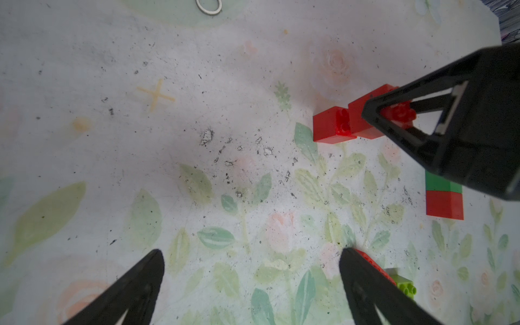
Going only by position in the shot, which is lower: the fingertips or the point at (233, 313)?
The point at (233, 313).
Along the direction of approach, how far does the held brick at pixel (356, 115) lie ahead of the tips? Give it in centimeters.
11.8 cm.
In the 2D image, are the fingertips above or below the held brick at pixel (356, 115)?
Below.
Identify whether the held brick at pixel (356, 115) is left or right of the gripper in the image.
Right.
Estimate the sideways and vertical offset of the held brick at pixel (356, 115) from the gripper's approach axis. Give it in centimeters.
Right: 10.2 cm and up: 4.0 cm.
